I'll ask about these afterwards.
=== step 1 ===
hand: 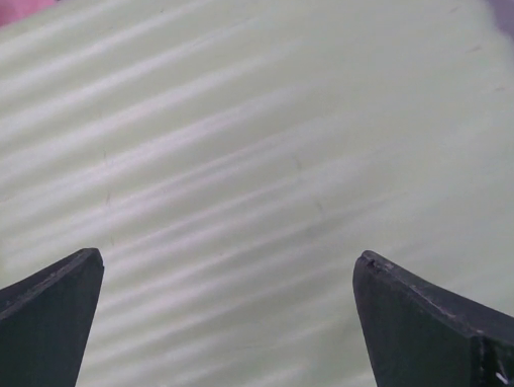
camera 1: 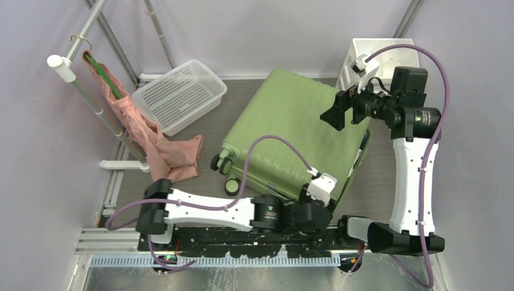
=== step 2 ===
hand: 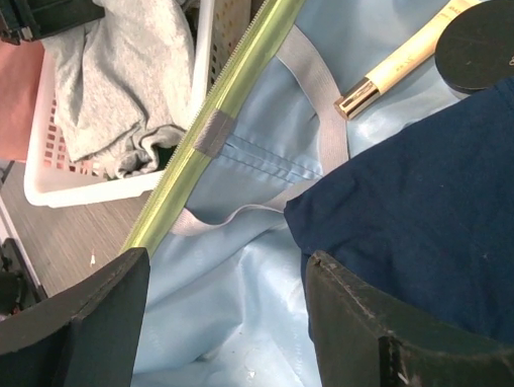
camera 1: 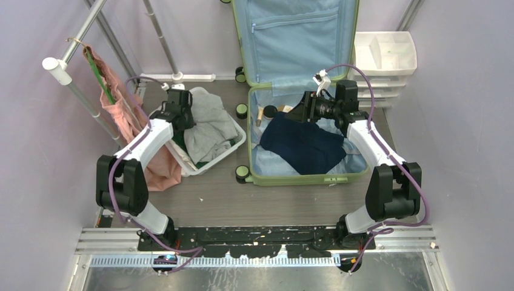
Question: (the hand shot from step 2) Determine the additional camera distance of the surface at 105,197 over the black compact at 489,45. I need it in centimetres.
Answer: 8.7 cm

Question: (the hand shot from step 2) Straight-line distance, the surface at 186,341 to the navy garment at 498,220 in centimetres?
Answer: 24.6 cm

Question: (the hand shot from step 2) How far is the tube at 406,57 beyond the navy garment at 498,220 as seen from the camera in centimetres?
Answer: 6.5 cm

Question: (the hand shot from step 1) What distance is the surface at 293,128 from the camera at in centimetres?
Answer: 28.8 cm

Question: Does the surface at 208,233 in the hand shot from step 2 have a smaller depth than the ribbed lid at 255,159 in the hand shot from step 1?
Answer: no

